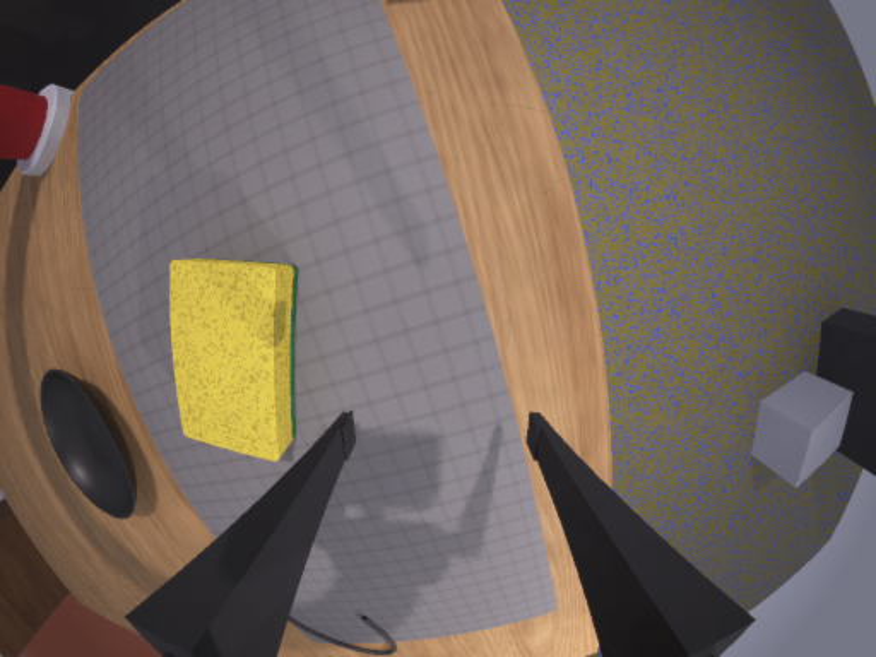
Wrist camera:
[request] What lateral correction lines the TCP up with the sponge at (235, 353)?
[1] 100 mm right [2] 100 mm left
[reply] 2
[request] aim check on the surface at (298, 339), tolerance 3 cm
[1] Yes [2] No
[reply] 2
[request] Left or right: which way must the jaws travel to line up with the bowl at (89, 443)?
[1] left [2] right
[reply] 1
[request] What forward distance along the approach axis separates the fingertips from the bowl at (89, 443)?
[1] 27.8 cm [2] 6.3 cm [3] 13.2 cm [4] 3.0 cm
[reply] 4
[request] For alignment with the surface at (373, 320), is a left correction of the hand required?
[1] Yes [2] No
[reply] 1
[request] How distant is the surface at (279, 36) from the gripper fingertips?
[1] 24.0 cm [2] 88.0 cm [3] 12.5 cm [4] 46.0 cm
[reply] 1
